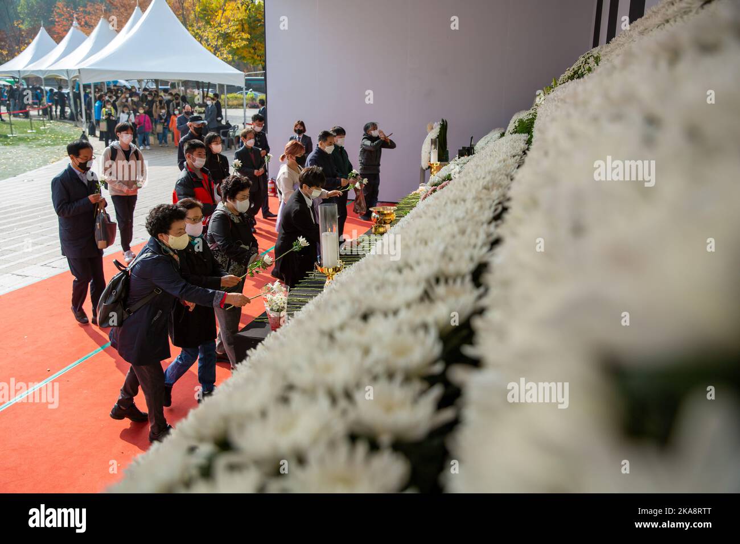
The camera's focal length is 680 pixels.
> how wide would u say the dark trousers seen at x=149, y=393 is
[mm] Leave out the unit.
309
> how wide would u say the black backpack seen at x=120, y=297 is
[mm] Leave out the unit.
250
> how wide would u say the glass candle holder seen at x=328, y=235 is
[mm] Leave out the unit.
110
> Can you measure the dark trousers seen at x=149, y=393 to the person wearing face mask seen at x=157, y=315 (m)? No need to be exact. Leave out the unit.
0.51
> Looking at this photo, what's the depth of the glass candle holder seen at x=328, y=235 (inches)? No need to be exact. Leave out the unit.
158
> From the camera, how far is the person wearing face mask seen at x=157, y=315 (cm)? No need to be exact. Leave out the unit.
424
